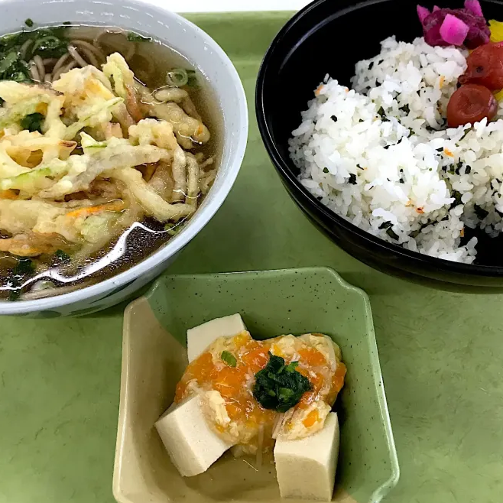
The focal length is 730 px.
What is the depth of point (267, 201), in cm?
34.3
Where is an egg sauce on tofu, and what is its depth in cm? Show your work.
Location: (239, 381)
Opposite edges: (175, 398), (343, 378)
Size in the image = sqrt((343 - 175)^2 + (398 - 378)^2) = 169 px
Real size ≈ 6.5 cm
Distance from the camera = focal length * real size / size in the image = 730 * 6.5 / 169 = 28.1 cm
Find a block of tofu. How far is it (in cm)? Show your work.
Location: (309, 463)
Opposite edges: (290, 497), (335, 414)
Size in the image = sqrt((335 - 290)^2 + (497 - 414)^2) = 94 px
Real size ≈ 3.4 cm
Distance from the camera = focal length * real size / size in the image = 730 * 3.4 / 94 = 26.4 cm
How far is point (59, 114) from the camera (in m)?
0.306
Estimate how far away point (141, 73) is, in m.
0.340
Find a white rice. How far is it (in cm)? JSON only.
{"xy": [443, 166], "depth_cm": 31.7}
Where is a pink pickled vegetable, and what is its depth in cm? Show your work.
Location: (452, 27)
Opposite edges: (420, 23), (488, 27)
Size in the image = sqrt((488 - 420)^2 + (27 - 23)^2) = 68 px
Real size ≈ 3.1 cm
Distance from the camera = focal length * real size / size in the image = 730 * 3.1 / 68 = 33.3 cm
